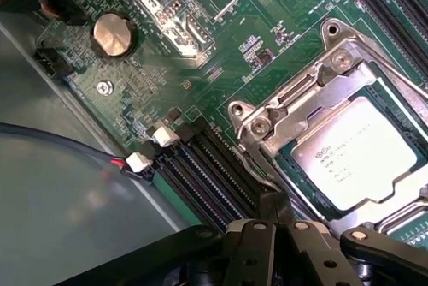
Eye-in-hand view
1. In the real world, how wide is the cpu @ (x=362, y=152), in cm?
About 4.2 cm
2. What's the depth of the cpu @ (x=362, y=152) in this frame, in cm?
About 14.4 cm
